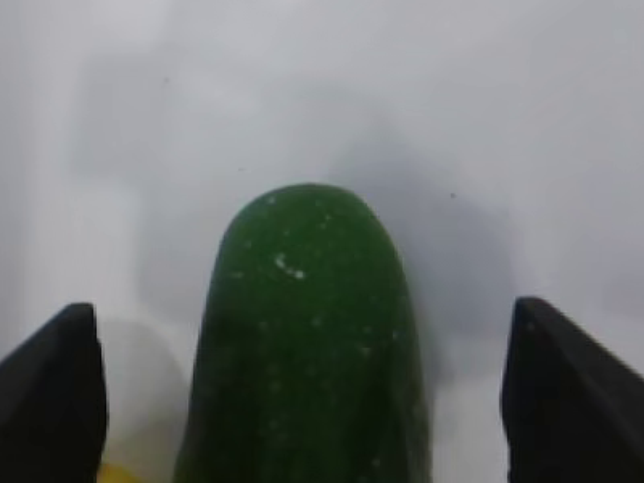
What depth would a depth sensor at the camera report for the cucumber @ (303, 396)?
The scene depth at the cucumber @ (303, 396) is 0.119 m.

Does the surface at (449, 33) lie farther from the camera than the surface at (39, 42)? Return a boolean.
false

The cucumber @ (303, 396) to the surface at (39, 42), how far?
The segment joining the cucumber @ (303, 396) and the surface at (39, 42) has a length of 0.117 m.

Can you see whether the surface at (68, 126) or the surface at (224, 435) is farther from the camera?
Between the surface at (68, 126) and the surface at (224, 435), the more distant from the lens is the surface at (68, 126).

Quick one: depth of the surface at (449, 446)?
In this image, the depth of the surface at (449, 446) is roughly 0.150 m.

Camera distance of the surface at (168, 205)?
The estimated depth of the surface at (168, 205) from the camera is 0.171 m.

